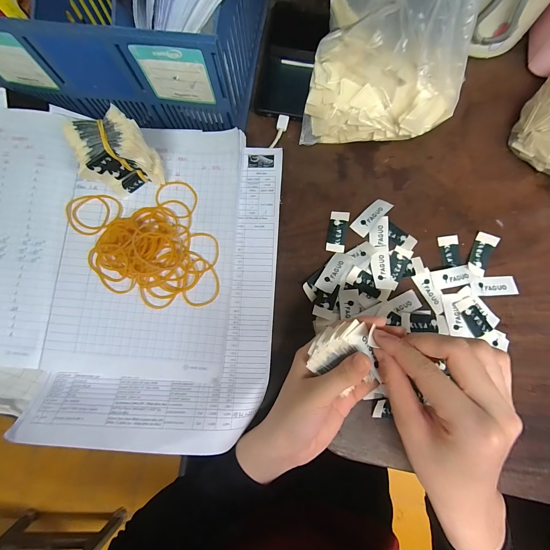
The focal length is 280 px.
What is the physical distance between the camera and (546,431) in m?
0.26

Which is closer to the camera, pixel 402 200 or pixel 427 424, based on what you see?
pixel 427 424

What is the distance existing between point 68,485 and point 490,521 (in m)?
1.22

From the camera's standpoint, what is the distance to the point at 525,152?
305 mm

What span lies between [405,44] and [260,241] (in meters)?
0.24

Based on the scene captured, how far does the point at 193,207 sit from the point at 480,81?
1.223ft

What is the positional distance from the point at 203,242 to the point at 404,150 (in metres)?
0.25

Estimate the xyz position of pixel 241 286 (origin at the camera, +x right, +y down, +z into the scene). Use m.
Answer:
(-0.034, 0.012, 0.282)

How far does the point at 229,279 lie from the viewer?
0.28 m

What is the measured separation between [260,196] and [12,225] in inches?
9.56

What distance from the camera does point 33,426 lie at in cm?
23.0

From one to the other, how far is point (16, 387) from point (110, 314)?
102 mm

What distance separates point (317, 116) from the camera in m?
0.31

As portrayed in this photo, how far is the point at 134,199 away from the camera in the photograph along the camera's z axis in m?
0.28

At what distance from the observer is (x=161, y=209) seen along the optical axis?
283 mm

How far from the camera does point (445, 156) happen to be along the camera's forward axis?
320 mm

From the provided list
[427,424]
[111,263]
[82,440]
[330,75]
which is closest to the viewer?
[427,424]

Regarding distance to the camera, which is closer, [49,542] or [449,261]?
[449,261]

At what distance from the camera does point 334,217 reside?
0.31 meters

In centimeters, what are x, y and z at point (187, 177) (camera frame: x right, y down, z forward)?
(-9.2, -10.2, 28.8)

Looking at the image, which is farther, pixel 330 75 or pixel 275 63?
pixel 275 63

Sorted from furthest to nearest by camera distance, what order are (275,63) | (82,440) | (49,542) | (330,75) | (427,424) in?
(49,542) > (275,63) > (330,75) > (82,440) > (427,424)

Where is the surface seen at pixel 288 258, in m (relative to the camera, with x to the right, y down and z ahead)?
(0.015, -0.018, 0.304)
